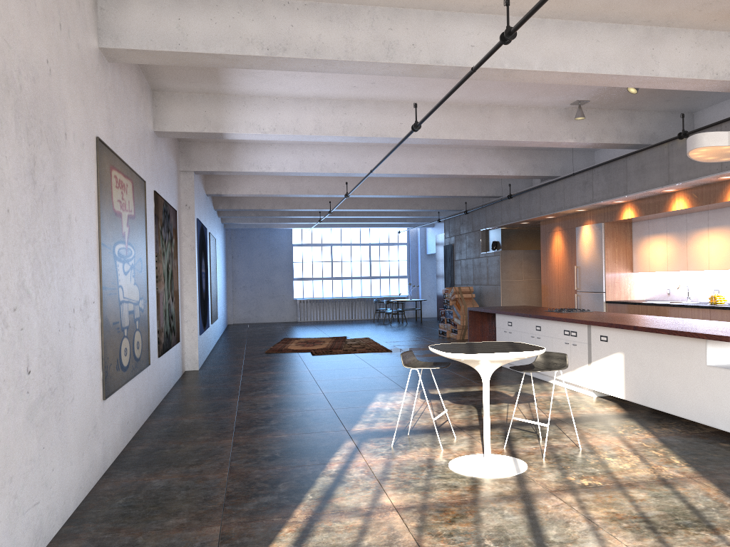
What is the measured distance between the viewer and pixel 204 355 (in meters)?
12.5

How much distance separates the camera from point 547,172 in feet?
40.4

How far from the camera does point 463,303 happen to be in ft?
50.8

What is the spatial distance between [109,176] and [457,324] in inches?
436

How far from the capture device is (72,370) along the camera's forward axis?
167 inches

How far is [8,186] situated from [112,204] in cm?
240

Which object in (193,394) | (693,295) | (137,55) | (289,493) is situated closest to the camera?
(289,493)

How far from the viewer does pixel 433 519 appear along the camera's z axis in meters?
3.92

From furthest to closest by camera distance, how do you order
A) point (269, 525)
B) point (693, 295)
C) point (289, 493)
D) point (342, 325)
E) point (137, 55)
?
point (342, 325)
point (693, 295)
point (137, 55)
point (289, 493)
point (269, 525)

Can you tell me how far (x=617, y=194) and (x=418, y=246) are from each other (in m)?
15.4

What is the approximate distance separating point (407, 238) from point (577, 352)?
57.7ft

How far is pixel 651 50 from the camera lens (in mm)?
6283

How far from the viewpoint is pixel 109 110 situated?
5545mm

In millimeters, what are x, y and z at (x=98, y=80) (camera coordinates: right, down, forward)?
(-2406, -1701, 5177)

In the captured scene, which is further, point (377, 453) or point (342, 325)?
point (342, 325)

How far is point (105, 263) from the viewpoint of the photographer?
5.25 meters

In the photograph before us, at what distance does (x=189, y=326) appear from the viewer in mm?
11005

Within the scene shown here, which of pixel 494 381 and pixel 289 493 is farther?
pixel 494 381

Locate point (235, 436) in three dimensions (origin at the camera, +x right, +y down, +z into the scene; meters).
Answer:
(-1.52, 1.46, 6.15)

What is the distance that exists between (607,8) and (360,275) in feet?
63.9

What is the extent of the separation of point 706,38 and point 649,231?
4859mm

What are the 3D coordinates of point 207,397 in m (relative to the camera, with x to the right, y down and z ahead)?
(-2.43, 1.46, 8.32)
